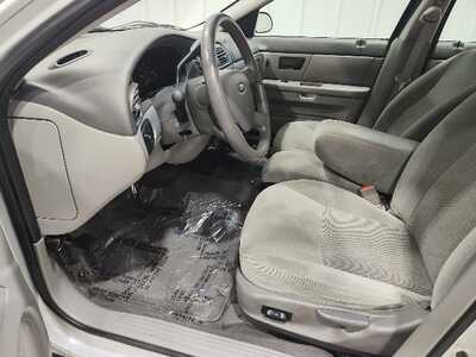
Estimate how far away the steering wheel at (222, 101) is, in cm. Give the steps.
Edges: (214, 14), (256, 163)
True span ≈ 41.4 cm
Span in pixels = √((256 - 214)² + (163 - 14)²) = 155 px
Focal length ≈ 320 px
Distance from the camera = focal length × true span / span in pixels = 320 × 41.4 / 155 = 85.5 cm
